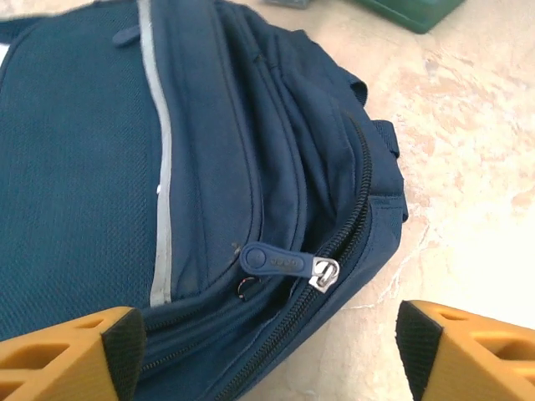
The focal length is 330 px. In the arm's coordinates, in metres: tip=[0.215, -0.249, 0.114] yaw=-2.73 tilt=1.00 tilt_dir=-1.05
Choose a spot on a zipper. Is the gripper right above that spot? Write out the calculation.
Zipper: at (343, 244)
Where the gripper would land: (286, 342)
Gap right in the image ≈ 0.027 m
Gap up in the image ≈ 0.037 m
Image right, in the arm's axes = (cos(yaw), sin(yaw)) = (cos(-2.73), sin(-2.73)) = (-0.916, -0.400)
Image up, in the arm's axes = (-sin(yaw), cos(yaw)) = (0.400, -0.916)
Move = gap right * image right + gap up * image up = 0.027 * (-0.916, -0.400) + 0.037 * (0.400, -0.916) = (-0.010, -0.045) m
New position = tip + move = (0.215, -0.249) + (-0.010, -0.045) = (0.205, -0.294) m
Distance to move = sqrt((-0.010)^2 + (-0.045)^2) = 0.046 m
Lined up (within 0.02 m)? 0.046 >= 0.02, so no
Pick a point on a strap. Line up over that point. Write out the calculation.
Strap: at (385, 127)
Where the gripper would land: (286, 342)
Gap right in the image ≈ 0.067 m
Gap up in the image ≈ 0.130 m
Image right, in the arm's axes = (cos(yaw), sin(yaw)) = (cos(-2.73), sin(-2.73)) = (-0.916, -0.400)
Image up, in the arm's axes = (-sin(yaw), cos(yaw)) = (0.400, -0.916)
Move = gap right * image right + gap up * image up = 0.067 * (-0.916, -0.400) + 0.130 * (0.400, -0.916) = (-0.009, -0.146) m
New position = tip + move = (0.215, -0.249) + (-0.009, -0.146) = (0.206, -0.395) m
Distance to move = sqrt((-0.009)^2 + (-0.146)^2) = 0.146 m
Lined up before moving (within 0.02 m)? 0.146 >= 0.02, so no
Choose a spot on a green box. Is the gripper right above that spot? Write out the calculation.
Green box: at (419, 16)
Where the gripper would land: (286, 342)
Gap right in the image ≈ 0.118 m
Gap up in the image ≈ 0.255 m
Image right, in the arm's axes = (cos(yaw), sin(yaw)) = (cos(-2.73), sin(-2.73)) = (-0.916, -0.400)
Image up, in the arm's axes = (-sin(yaw), cos(yaw)) = (0.400, -0.916)
Move = gap right * image right + gap up * image up = 0.118 * (-0.916, -0.400) + 0.255 * (0.400, -0.916) = (-0.006, -0.281) m
New position = tip + move = (0.215, -0.249) + (-0.006, -0.281) = (0.209, -0.530) m
Distance to move = sqrt((-0.006)^2 + (-0.281)^2) = 0.281 m
Lined up (within 0.02 m)? 0.281 >= 0.02, so no
